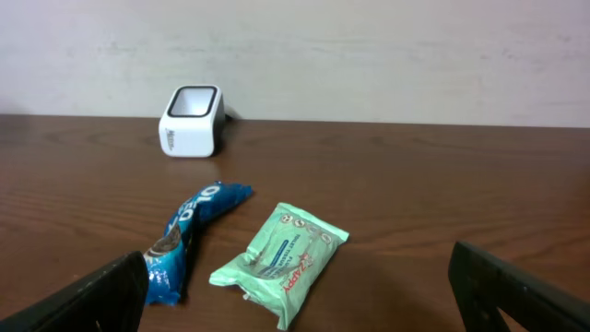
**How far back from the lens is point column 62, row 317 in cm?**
6.2 centimetres

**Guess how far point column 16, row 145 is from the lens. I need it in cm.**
54.4 centimetres

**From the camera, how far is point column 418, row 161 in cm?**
47.0 centimetres

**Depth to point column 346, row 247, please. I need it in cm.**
32.2 centimetres

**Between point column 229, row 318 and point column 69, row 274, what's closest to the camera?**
Point column 229, row 318

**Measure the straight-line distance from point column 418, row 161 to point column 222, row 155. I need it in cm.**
31.5 centimetres

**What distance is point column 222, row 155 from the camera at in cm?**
49.8 centimetres

